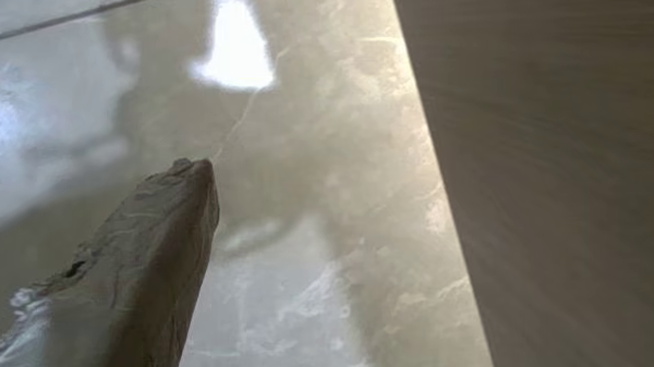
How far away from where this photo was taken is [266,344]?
0.623 metres

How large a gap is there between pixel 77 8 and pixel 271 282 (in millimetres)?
258

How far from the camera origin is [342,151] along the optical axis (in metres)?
0.601

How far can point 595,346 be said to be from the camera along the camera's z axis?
0.228 m

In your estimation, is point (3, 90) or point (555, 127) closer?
point (555, 127)

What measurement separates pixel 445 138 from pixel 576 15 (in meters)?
0.173

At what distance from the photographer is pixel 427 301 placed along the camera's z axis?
2.086 ft

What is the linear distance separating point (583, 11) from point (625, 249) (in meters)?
0.066

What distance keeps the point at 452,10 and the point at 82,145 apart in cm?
37.8

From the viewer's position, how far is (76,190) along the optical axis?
0.580m

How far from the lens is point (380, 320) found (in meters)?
0.633

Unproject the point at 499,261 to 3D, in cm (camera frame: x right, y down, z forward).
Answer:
(7.8, 3.6, 31.2)

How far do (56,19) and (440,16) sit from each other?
1.169 ft

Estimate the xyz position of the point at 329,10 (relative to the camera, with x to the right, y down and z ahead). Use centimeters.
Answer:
(0.4, -13.7, 58.0)

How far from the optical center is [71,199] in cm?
58.1

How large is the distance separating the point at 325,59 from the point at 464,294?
24.5 centimetres

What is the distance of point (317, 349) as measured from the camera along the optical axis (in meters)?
0.630

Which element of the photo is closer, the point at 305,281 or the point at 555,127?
the point at 555,127

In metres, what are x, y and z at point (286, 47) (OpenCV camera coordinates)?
(-0.031, -0.107, 0.581)

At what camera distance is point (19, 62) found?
560mm

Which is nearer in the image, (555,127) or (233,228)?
(555,127)
